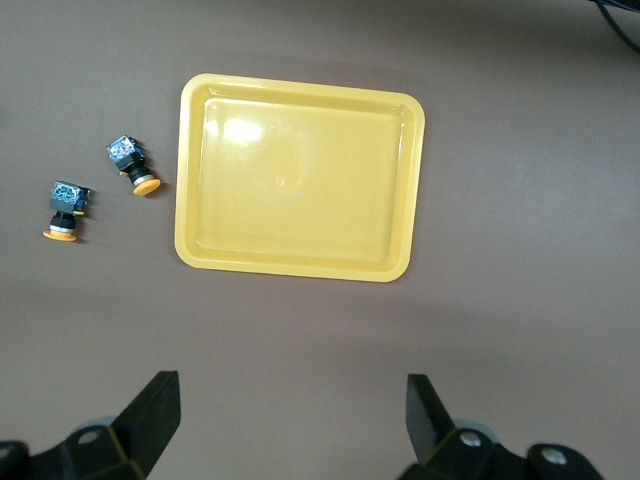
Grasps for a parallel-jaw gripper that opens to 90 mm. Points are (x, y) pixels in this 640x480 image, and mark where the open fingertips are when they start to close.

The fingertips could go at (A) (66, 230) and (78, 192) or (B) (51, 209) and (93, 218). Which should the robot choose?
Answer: B

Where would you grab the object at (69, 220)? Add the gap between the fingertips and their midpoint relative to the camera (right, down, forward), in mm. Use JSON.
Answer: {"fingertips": [[64, 241], [74, 179]], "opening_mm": 90, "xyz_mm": [-358, -43, 544]}

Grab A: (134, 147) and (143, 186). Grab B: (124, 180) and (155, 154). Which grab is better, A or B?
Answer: B

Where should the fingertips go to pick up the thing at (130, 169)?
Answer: [[122, 177], [155, 157]]

